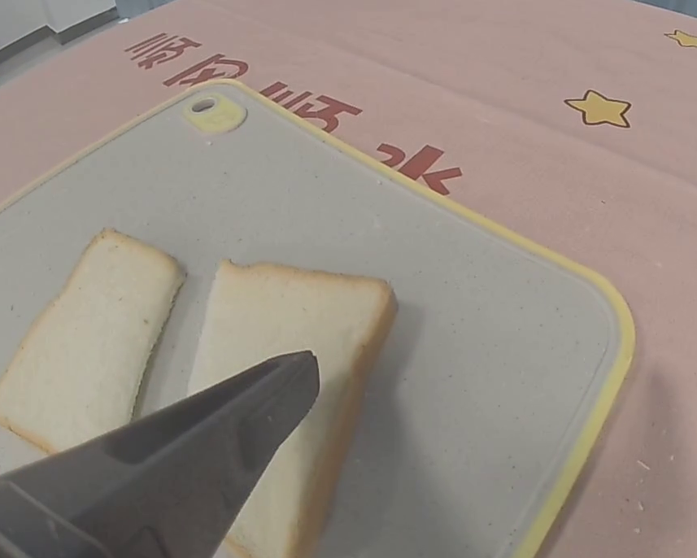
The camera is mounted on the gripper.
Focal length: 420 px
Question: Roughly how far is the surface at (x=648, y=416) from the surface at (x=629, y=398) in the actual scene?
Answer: The actual distance between the surface at (x=648, y=416) and the surface at (x=629, y=398) is close to 0.8 cm.

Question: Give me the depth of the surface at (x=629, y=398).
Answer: The picture puts the surface at (x=629, y=398) at a depth of 10.5 cm.

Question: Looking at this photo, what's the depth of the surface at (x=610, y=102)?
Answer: The distance between the lens and the surface at (x=610, y=102) is 18.5 cm.

